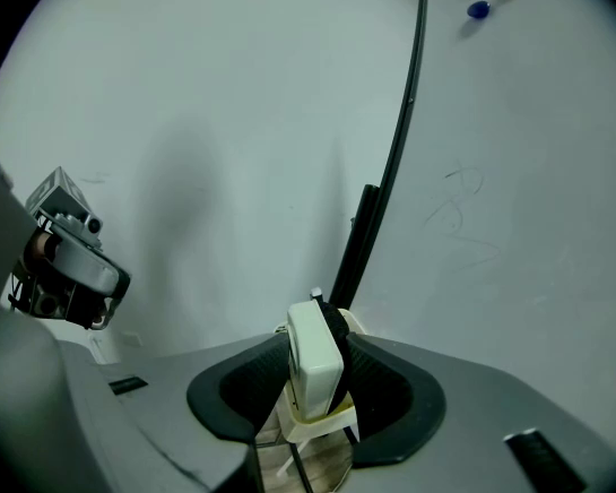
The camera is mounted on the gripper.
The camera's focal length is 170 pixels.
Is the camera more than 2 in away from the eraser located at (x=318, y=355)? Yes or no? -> Yes.
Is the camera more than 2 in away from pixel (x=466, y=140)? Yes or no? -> Yes.
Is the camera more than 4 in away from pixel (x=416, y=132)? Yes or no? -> Yes.
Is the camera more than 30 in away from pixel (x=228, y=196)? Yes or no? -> No.
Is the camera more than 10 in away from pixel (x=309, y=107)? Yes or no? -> Yes.
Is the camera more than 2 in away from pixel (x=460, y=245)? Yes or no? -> Yes.
